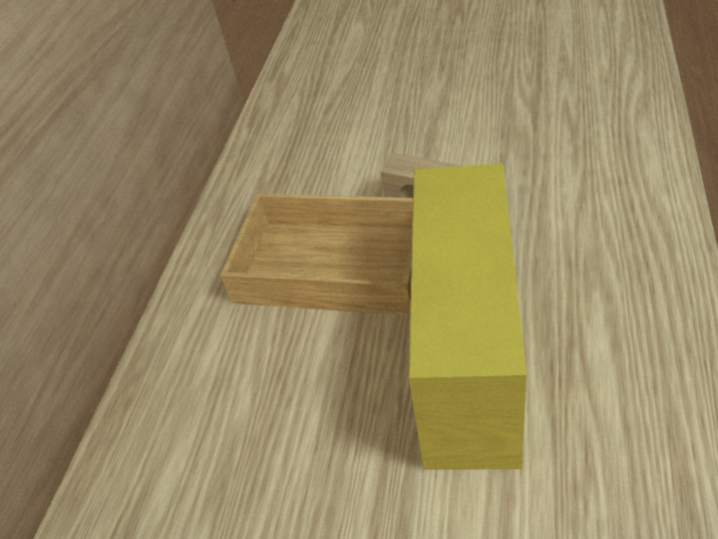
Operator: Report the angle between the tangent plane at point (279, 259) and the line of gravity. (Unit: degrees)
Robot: 90 degrees.
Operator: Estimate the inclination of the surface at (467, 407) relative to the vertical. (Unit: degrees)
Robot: 0 degrees.
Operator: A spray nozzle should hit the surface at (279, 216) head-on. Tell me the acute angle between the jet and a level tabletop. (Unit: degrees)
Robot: 0 degrees.
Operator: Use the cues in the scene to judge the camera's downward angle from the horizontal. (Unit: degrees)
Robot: 46 degrees.
